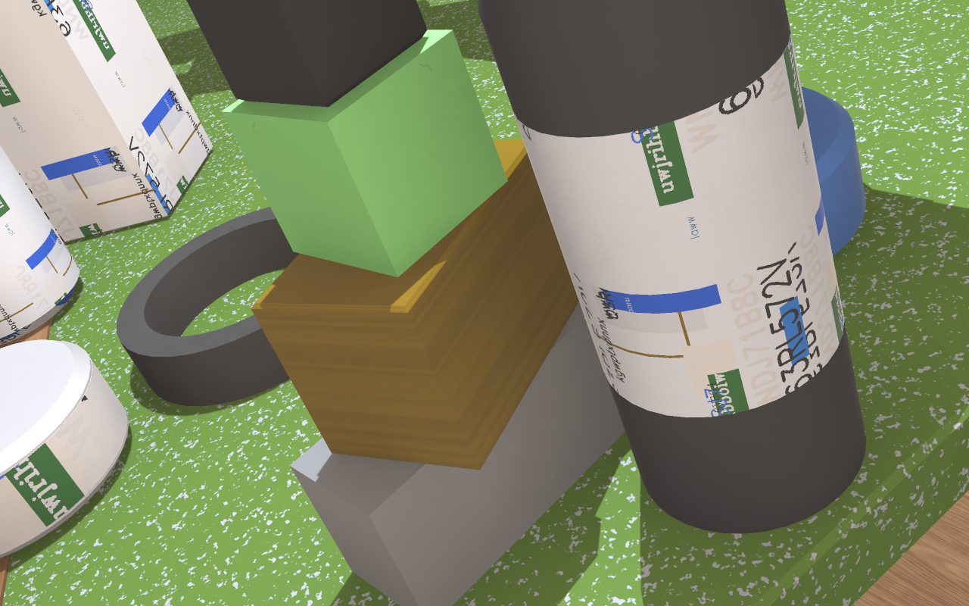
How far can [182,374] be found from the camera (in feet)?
1.283

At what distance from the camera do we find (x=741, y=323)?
0.766ft

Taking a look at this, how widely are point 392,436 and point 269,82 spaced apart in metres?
0.088

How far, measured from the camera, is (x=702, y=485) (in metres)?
0.264

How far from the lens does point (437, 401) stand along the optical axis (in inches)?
9.64

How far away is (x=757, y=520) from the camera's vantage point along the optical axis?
0.875ft

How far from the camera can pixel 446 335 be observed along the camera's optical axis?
242 mm

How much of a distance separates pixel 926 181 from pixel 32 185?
418mm

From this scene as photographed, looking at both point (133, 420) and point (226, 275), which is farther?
point (226, 275)

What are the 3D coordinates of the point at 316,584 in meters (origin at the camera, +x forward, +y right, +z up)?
(0.306, -0.047, -0.079)

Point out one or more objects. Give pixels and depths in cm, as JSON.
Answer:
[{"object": "cube", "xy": [376, 160], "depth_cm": 23.0}]

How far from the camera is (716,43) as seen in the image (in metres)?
0.201

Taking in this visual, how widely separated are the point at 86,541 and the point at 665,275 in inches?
8.99

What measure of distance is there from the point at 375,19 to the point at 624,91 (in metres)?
0.059

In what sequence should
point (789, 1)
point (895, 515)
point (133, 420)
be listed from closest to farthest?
point (895, 515), point (133, 420), point (789, 1)

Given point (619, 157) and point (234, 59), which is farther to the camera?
point (234, 59)

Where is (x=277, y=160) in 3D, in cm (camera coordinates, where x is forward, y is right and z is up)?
(24.4, -4.6, 3.2)

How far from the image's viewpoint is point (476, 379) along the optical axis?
9.96 inches
